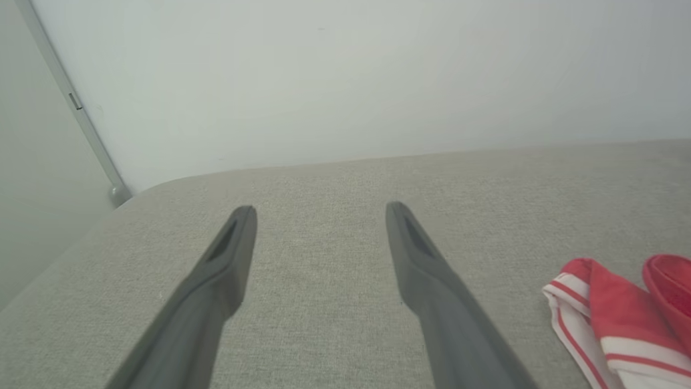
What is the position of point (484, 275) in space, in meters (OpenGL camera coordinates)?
(0.106, -0.061, -0.249)

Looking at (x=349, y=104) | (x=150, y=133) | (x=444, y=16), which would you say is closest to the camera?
(x=444, y=16)

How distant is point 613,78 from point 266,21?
2.020ft

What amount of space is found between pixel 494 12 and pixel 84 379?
679mm

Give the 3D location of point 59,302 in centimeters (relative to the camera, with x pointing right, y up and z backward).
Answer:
(-27.2, -10.3, -29.6)

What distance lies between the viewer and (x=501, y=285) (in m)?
0.239

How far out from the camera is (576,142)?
62.3 cm

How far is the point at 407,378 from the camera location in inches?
7.71

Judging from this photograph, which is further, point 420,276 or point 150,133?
point 150,133

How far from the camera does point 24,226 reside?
587 mm

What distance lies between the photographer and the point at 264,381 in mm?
204

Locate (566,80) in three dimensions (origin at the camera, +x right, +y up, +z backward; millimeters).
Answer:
(387, 200, -568)

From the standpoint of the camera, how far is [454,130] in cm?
64.1

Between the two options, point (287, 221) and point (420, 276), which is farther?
point (287, 221)

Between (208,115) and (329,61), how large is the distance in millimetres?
290

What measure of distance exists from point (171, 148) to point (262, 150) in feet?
0.732

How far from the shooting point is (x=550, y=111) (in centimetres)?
59.9

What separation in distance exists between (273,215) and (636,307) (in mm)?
304

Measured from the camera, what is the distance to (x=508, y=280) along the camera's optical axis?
0.794 feet

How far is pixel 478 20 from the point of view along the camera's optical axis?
0.537m

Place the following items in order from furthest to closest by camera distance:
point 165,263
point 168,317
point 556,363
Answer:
point 165,263 > point 556,363 > point 168,317

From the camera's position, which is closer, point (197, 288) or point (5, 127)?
point (197, 288)

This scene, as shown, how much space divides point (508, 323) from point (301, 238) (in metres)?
0.186
